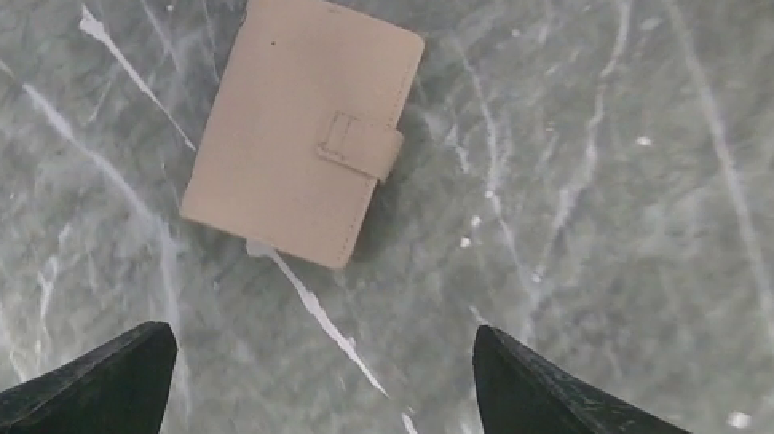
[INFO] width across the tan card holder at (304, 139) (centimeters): 8
